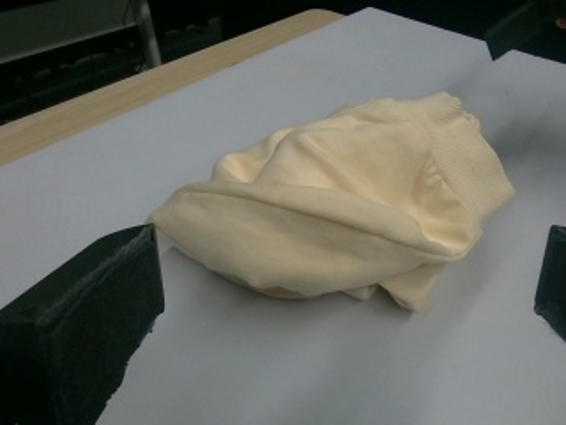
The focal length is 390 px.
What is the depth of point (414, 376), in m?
0.196
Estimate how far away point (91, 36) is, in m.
1.521
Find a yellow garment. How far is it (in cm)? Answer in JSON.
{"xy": [347, 206], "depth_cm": 17.6}
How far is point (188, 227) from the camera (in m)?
0.199
